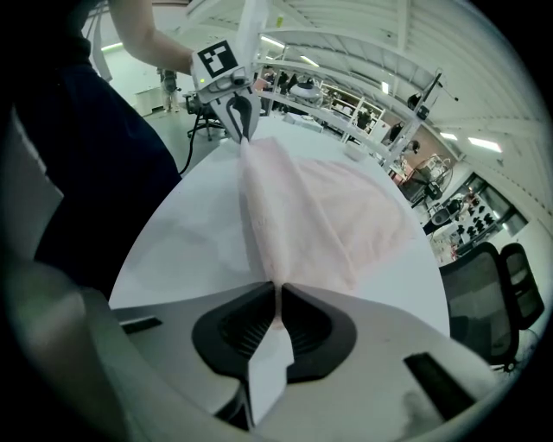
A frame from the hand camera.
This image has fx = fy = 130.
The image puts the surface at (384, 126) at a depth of 3630 mm.
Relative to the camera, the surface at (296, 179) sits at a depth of 240 mm.
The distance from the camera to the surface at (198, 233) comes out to 149 mm.
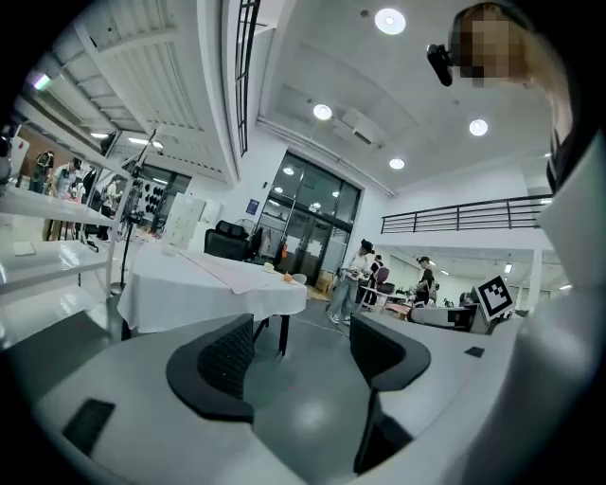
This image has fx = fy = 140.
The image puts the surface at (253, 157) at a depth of 4225 mm.
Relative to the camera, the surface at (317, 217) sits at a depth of 5355 mm.
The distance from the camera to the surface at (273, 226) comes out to 4717 mm.
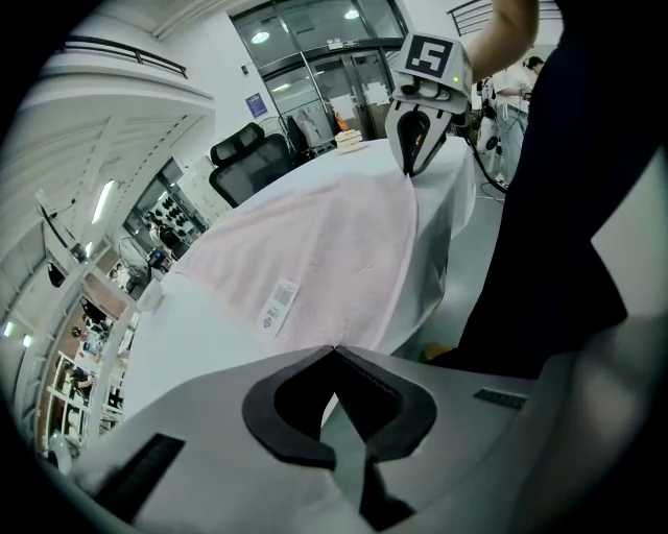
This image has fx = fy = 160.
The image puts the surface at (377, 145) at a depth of 489 mm.
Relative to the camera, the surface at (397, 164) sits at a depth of 294 mm.
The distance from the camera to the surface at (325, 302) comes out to 126 mm.
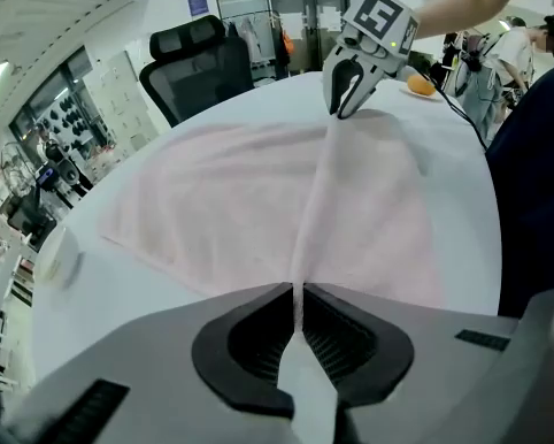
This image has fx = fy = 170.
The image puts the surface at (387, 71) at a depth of 154 mm.
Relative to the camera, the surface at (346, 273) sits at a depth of 133 mm.
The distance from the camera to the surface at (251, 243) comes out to 159 mm.
